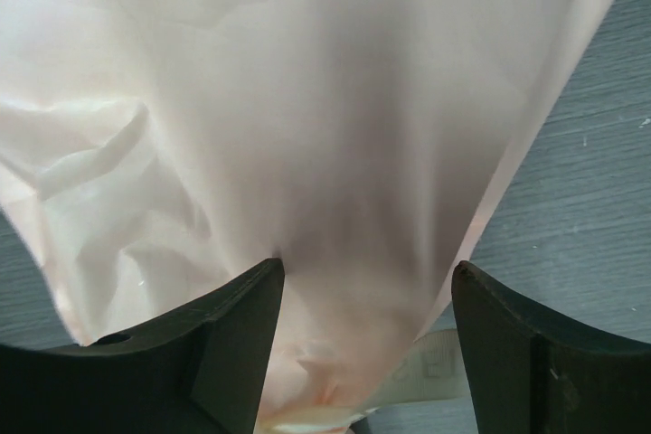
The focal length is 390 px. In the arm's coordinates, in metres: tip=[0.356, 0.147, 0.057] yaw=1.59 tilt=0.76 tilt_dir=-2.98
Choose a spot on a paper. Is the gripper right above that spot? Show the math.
Paper: at (229, 133)
Where the gripper would land: (375, 250)
Gap right in the picture ≈ -0.068 m
Gap up in the picture ≈ 0.055 m
Picture right, in the arm's axes = (cos(yaw), sin(yaw)) = (cos(1.59), sin(1.59)) = (-0.019, 1.000)
Picture up, in the arm's axes = (-sin(yaw), cos(yaw)) = (-1.000, -0.019)
Move = gap right × picture right + gap up × picture up = -0.068 × (-0.019, 1.000) + 0.055 × (-1.000, -0.019) = (-0.054, -0.069) m
Target = tip + move = (0.356, 0.147) + (-0.054, -0.069) = (0.302, 0.078) m
Distance to move = √((-0.054)² + (-0.069)²) = 0.088 m
Lined up (within 0.02 m)? 0.088 ≥ 0.02, so no
